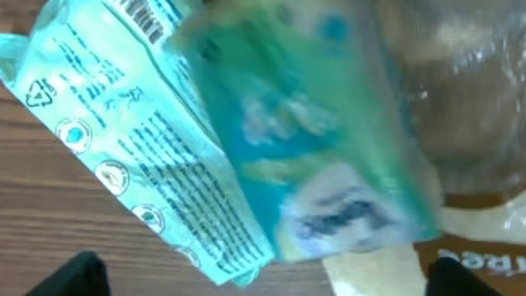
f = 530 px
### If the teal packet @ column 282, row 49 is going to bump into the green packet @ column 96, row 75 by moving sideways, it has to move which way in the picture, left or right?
left

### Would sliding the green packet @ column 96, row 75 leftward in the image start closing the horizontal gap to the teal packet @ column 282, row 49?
no

